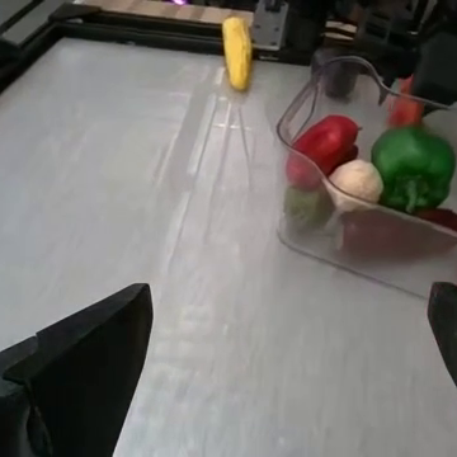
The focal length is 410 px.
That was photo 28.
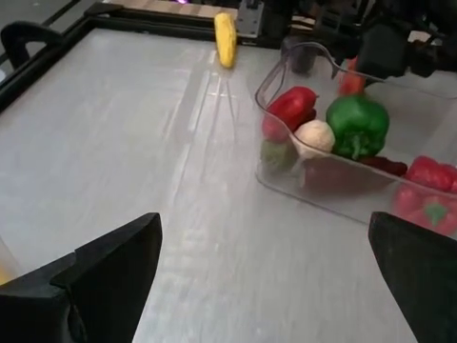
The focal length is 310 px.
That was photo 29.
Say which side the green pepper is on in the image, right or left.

right

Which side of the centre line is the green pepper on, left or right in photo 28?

right

